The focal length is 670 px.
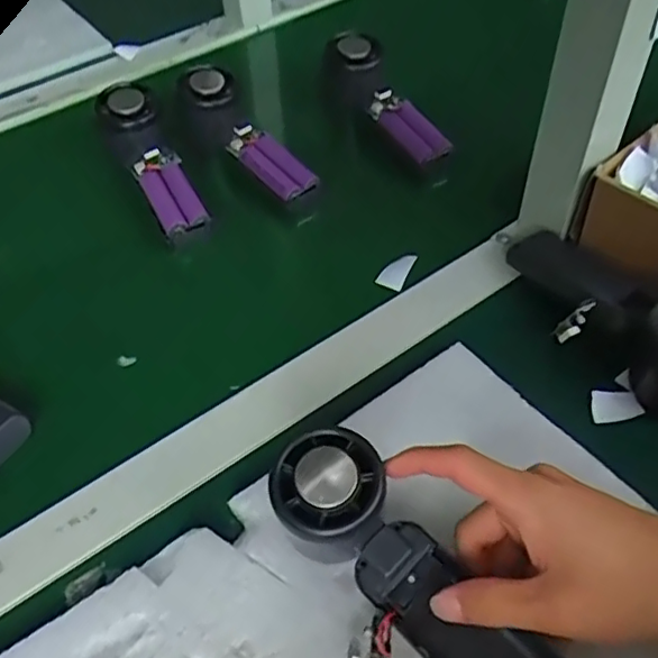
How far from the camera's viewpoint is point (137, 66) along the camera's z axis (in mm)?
681

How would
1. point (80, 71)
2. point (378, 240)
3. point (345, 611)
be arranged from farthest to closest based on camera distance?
point (80, 71)
point (378, 240)
point (345, 611)

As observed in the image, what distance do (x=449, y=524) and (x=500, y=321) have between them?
15.8cm

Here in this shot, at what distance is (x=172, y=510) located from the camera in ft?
1.23

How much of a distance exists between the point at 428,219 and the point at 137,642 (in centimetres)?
39.2

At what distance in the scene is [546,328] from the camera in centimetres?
44.3

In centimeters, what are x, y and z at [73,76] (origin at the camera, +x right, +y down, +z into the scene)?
(-26.5, -26.1, 69.2)

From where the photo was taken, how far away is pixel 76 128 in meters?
0.57

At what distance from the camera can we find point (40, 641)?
0.33 meters

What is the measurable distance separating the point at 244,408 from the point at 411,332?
5.28 inches

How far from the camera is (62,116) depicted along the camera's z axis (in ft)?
1.86

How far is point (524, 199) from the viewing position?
1.605ft

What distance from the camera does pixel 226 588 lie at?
1.118 ft

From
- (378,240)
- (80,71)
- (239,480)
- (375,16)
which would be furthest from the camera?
(375,16)

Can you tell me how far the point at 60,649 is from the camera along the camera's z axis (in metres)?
0.33

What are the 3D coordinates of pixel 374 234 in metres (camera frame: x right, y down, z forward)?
(0.041, -0.086, 0.607)

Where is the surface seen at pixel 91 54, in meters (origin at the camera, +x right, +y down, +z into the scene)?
(-0.250, -0.289, 0.703)

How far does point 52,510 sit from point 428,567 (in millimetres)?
214

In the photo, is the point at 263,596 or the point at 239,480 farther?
the point at 239,480

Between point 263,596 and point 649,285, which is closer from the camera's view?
point 263,596

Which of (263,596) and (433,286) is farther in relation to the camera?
(433,286)

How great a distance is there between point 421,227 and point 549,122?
16.2 cm

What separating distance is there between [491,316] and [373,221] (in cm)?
19.0
